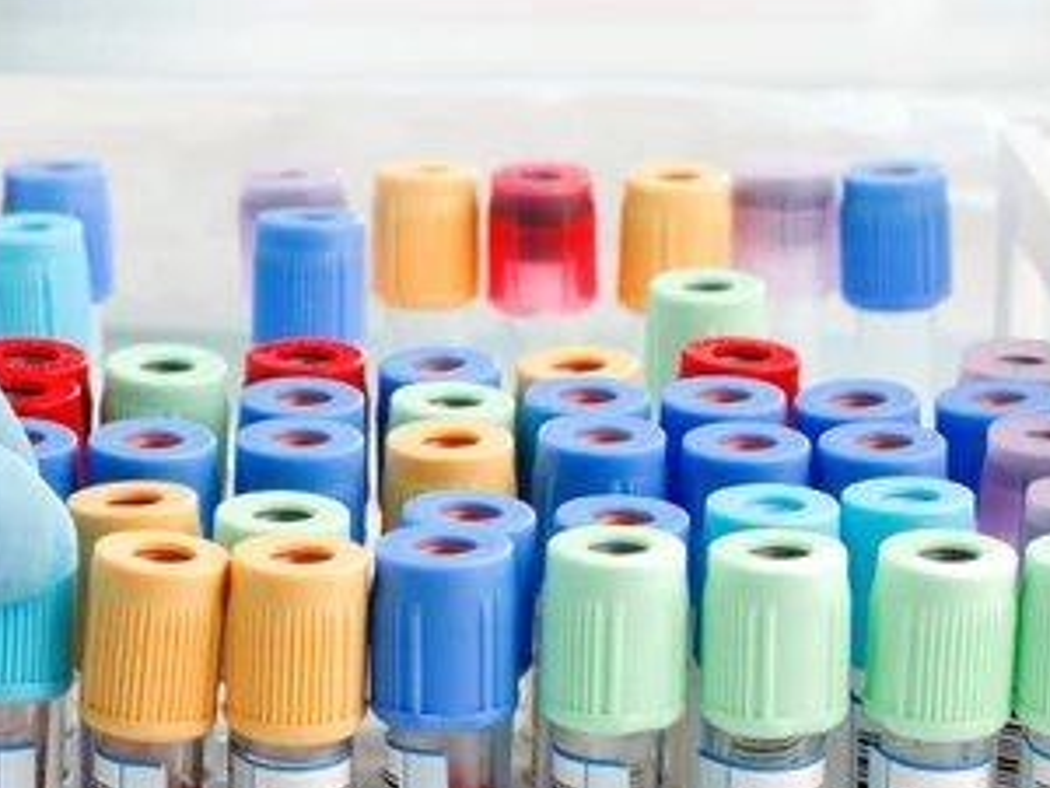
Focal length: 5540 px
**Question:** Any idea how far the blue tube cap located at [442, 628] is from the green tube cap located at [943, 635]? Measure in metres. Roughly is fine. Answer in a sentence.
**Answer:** The direct distance between the blue tube cap located at [442, 628] and the green tube cap located at [943, 635] works out to 0.06 m.

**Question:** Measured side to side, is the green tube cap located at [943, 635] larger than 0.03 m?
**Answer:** No.

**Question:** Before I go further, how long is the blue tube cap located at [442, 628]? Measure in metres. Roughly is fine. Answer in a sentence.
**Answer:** Judging from the image, the blue tube cap located at [442, 628] is about 0.02 m long.

